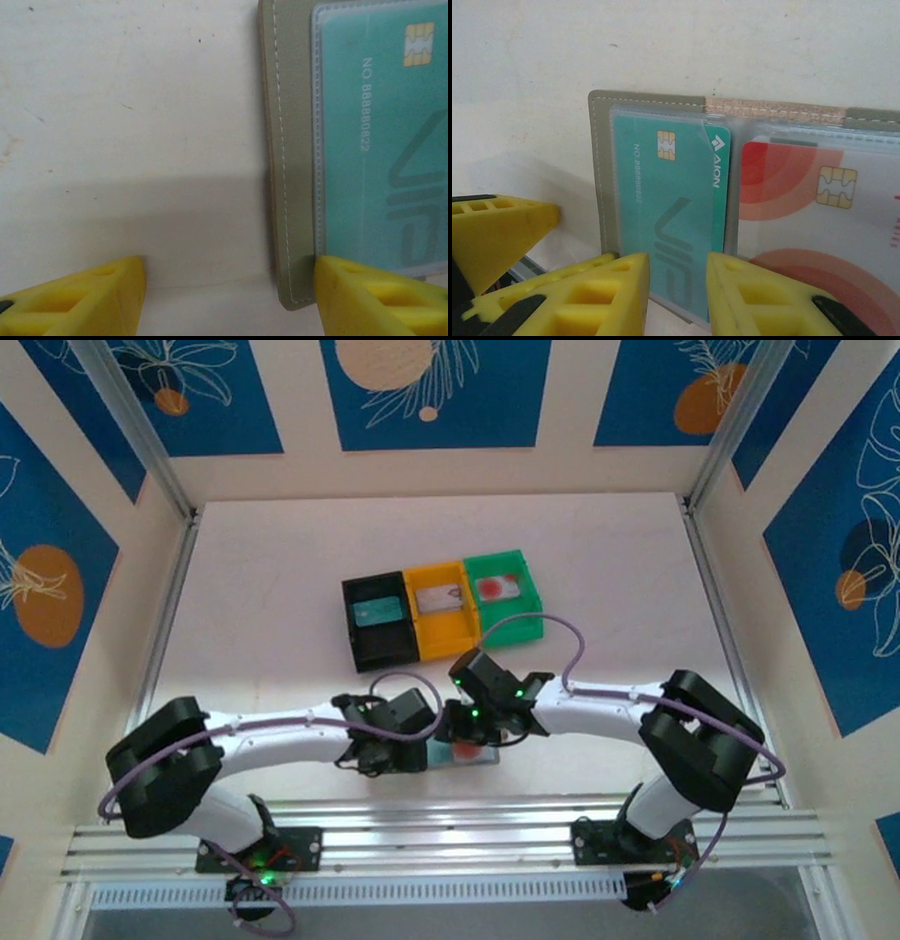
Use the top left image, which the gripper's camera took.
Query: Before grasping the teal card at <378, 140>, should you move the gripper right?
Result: Yes.
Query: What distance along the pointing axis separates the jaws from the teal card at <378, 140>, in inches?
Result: 0.5 in.
